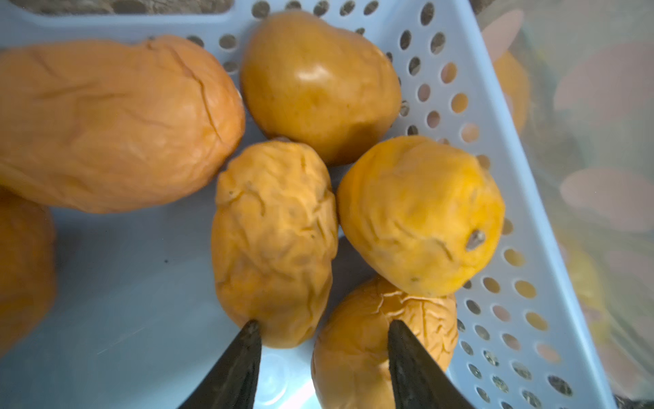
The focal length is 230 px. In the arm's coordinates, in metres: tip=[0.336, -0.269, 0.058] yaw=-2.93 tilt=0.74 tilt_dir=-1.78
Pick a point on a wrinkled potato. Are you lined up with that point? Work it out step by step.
Wrinkled potato: at (276, 226)
Going straight down, the gripper lands at: (322, 331)
Offset right in the image: about -0.022 m
Offset up in the image: about 0.040 m
Image right, in the arm's axes = (cos(yaw), sin(yaw)) = (cos(-2.93), sin(-2.93)) = (-0.978, -0.210)
Image up, in the arm's axes = (-sin(yaw), cos(yaw)) = (0.210, -0.978)
Move = offset right * image right + offset up * image up = -0.022 * (-0.978, -0.210) + 0.040 * (0.210, -0.978) = (0.030, -0.035) m
New position = tip + move = (0.336, -0.269) + (0.030, -0.035) = (0.366, -0.304) m
Distance to move = sqrt(0.030^2 + (-0.035)^2) = 0.046 m
Lined up (within 0.02 m)? 0.046 >= 0.02, so no
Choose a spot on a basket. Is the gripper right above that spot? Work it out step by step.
Basket: at (137, 330)
Going straight down, the gripper lands at: (322, 331)
Offset right in the image: about -0.078 m
Offset up in the image: about -0.003 m
Image right, in the arm's axes = (cos(yaw), sin(yaw)) = (cos(-2.93), sin(-2.93)) = (-0.978, -0.210)
Image up, in the arm's axes = (-sin(yaw), cos(yaw)) = (0.210, -0.978)
Move = offset right * image right + offset up * image up = -0.078 * (-0.978, -0.210) + (-0.003) * (0.210, -0.978) = (0.076, 0.019) m
New position = tip + move = (0.336, -0.269) + (0.076, 0.019) = (0.412, -0.250) m
Distance to move = sqrt(0.076^2 + 0.019^2) = 0.078 m
Lined up (within 0.02 m)? 0.078 >= 0.02, so no
